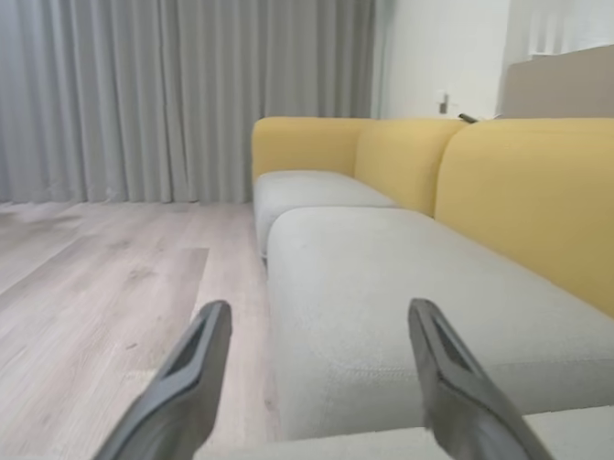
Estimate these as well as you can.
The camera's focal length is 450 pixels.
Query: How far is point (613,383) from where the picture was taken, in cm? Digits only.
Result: 61.0
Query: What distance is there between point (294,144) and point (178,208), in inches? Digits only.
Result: 40.5
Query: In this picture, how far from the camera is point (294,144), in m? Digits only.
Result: 2.848
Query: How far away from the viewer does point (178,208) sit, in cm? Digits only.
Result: 329.0
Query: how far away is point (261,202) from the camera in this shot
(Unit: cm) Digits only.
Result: 207.5
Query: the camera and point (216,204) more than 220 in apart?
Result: no
